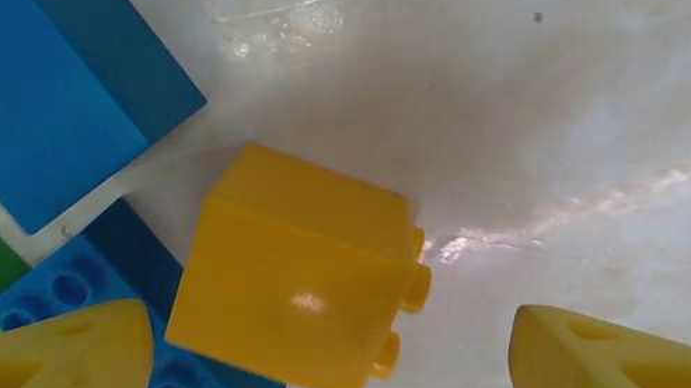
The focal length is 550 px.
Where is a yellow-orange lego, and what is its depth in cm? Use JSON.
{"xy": [302, 268], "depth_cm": 9.6}
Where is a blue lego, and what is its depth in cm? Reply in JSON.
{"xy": [41, 74], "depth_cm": 9.1}
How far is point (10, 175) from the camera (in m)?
0.096
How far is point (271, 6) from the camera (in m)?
0.115
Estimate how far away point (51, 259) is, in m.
0.115
